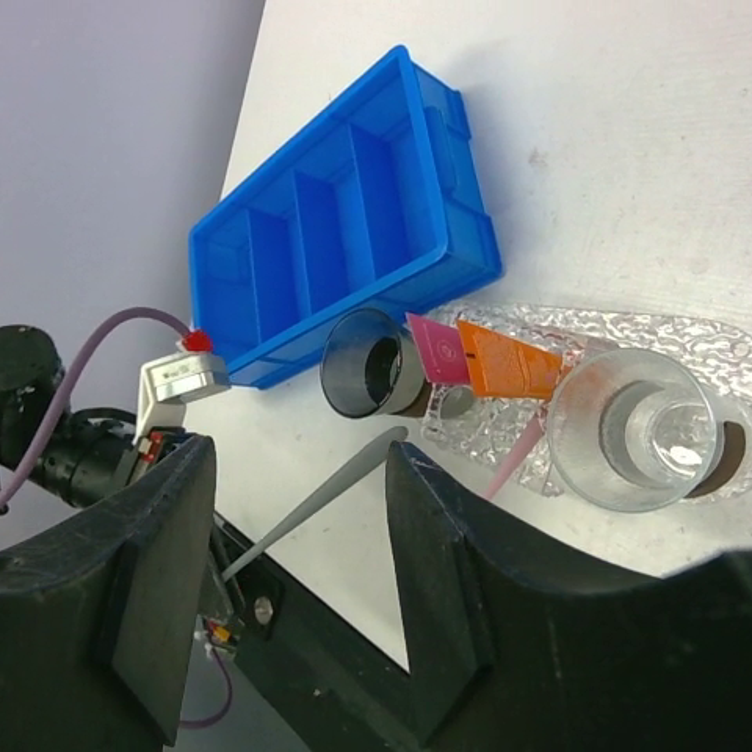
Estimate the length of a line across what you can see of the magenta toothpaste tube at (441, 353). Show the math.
Physical size ≈ 4.3 cm
Opposite edges: (430, 318), (451, 384)
Size in the image = √((451 − 430)² + (384 − 318)²) = 69 px
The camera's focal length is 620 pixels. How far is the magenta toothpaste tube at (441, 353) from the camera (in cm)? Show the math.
Depth = focal length × physical size ÷ size in the image = 620 × 4.3 ÷ 69 = 38.6 cm
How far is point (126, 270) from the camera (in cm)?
86.4
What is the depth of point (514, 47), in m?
0.516
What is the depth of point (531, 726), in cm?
6.0
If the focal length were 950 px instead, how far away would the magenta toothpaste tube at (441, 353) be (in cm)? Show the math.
Depth = focal length × physical size ÷ size in the image = 950 × 4.3 ÷ 69 = 59.2 cm
